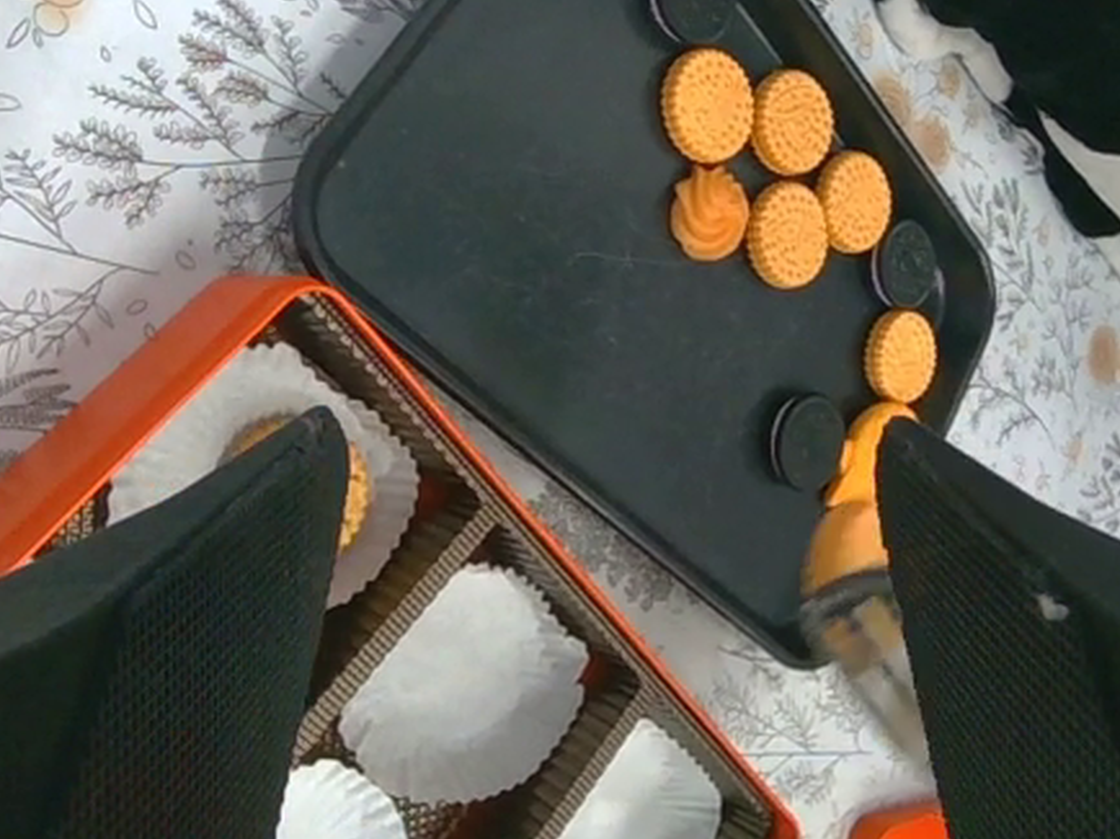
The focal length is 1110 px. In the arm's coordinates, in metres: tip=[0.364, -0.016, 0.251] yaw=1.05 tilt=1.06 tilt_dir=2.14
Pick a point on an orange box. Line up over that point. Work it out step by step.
Orange box: pixel (89, 434)
Where the gripper would land: (120, 356)
Gap right in the picture ≈ -0.014 m
Gap up in the picture ≈ -0.020 m
Picture right, in the arm's axes = (cos(yaw), sin(yaw)) = (cos(1.05), sin(1.05)) = (0.498, 0.867)
Picture up, in the arm's axes = (-sin(yaw), cos(yaw)) = (-0.867, 0.498)
Move = gap right × picture right + gap up × picture up = -0.014 × (0.498, 0.867) + (-0.020) × (-0.867, 0.498) = (0.010, -0.022) m
Target = tip + move = (0.364, -0.016) + (0.010, -0.022) = (0.374, -0.038) m
Length of the move = √(0.010² + (-0.022)²) = 0.024 m
Lined up before moving (within 0.02 m)? 0.024 ≥ 0.02, so no
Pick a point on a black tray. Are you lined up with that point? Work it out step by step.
Black tray: pixel (535, 225)
Where the gripper would land: (120, 356)
Gap right in the picture ≈ 0.155 m
Gap up in the picture ≈ 0.047 m
Picture right, in the arm's axes = (cos(yaw), sin(yaw)) = (cos(1.05), sin(1.05)) = (0.498, 0.867)
Picture up, in the arm's axes = (-sin(yaw), cos(yaw)) = (-0.867, 0.498)
Move = gap right × picture right + gap up × picture up = 0.155 × (0.498, 0.867) + 0.047 × (-0.867, 0.498) = (0.036, 0.158) m
Target = tip + move = (0.364, -0.016) + (0.036, 0.158) = (0.400, 0.142) m
Length of the move = √(0.036² + 0.158²) = 0.162 m
Lined up (within 0.02 m)? 0.162 ≥ 0.02, so no
